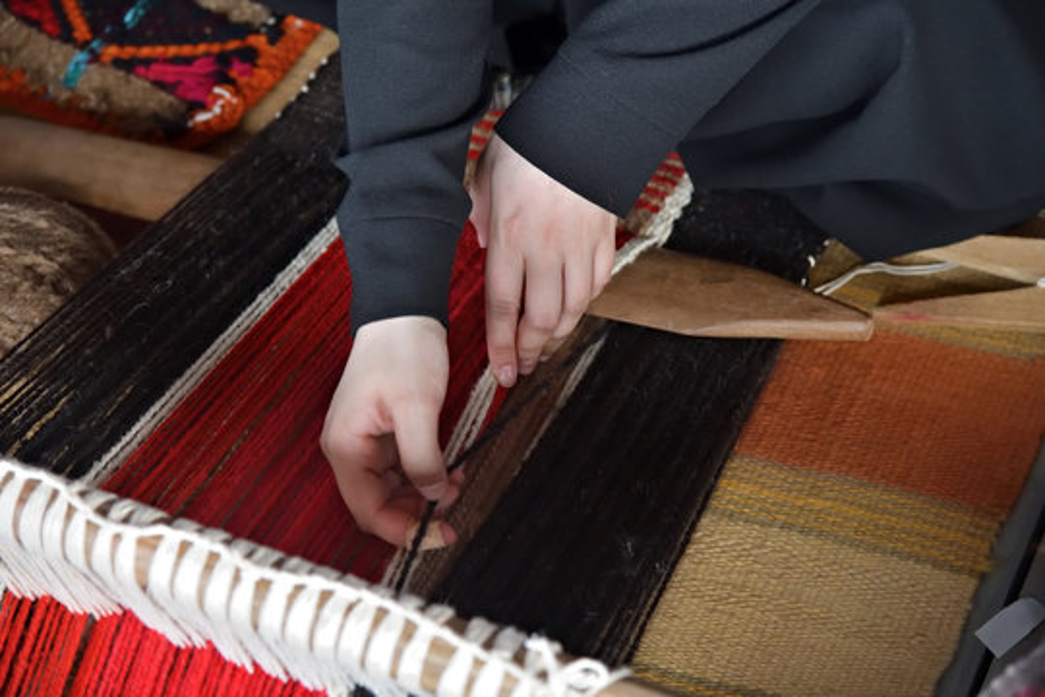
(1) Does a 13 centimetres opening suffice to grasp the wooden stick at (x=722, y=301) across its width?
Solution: yes
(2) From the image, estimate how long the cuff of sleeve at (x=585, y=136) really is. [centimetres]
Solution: 10.1 centimetres
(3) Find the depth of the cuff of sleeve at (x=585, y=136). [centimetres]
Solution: 105.8 centimetres
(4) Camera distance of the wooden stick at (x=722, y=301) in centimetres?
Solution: 117.1 centimetres
